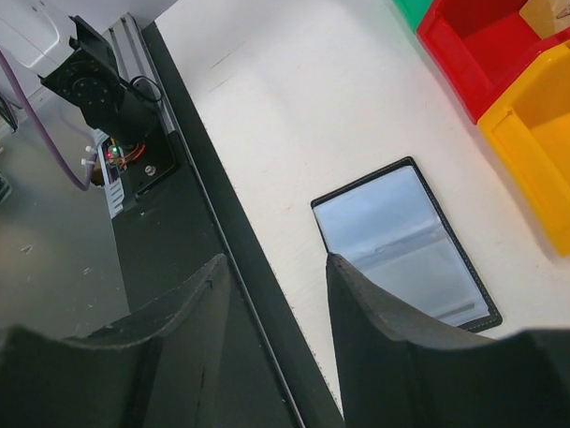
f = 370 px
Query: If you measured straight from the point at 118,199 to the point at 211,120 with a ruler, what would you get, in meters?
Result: About 0.162 m.
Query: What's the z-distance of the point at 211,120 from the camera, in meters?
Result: About 0.471 m.
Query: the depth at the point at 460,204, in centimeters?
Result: About 30.5 cm.
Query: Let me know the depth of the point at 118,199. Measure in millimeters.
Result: About 480 mm.
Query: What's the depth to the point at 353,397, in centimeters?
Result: About 9.7 cm.
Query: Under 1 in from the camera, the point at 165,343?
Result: No.
